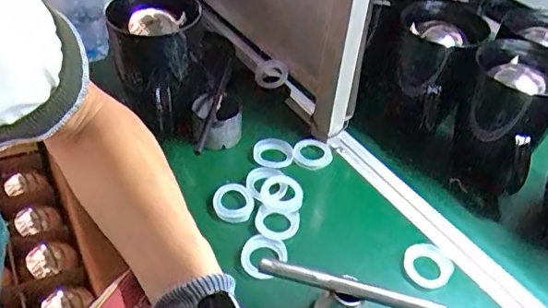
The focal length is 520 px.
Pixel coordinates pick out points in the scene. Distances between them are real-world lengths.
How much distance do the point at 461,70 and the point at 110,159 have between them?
1.705ft

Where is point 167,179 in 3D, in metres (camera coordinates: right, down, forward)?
(-0.081, 0.019, 0.400)

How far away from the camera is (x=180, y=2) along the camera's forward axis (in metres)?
0.736

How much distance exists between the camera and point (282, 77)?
35.77 inches

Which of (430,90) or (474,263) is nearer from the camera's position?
(474,263)

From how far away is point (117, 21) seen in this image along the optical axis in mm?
740

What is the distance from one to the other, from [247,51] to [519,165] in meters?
0.510

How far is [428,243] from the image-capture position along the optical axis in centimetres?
67.8

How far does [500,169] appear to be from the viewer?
2.644 feet

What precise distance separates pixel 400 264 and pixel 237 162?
0.900 feet

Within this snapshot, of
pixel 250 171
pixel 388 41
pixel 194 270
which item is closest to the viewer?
pixel 194 270

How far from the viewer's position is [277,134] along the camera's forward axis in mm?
821

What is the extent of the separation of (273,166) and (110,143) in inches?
15.95

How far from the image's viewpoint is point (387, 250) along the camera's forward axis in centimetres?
67.4

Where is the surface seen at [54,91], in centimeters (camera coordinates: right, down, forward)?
(-13.5, -3.8, 32.3)

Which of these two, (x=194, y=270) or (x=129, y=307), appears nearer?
(x=194, y=270)

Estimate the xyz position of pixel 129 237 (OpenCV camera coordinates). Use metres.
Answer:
(-0.102, 0.059, 0.370)

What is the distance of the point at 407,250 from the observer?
2.182ft

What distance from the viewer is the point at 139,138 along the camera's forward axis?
16.06 inches

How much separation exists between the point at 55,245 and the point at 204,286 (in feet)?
2.272

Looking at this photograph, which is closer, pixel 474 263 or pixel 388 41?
pixel 474 263

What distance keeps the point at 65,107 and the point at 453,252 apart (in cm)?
52.5

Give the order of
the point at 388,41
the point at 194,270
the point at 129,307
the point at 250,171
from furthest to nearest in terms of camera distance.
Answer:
1. the point at 388,41
2. the point at 250,171
3. the point at 129,307
4. the point at 194,270
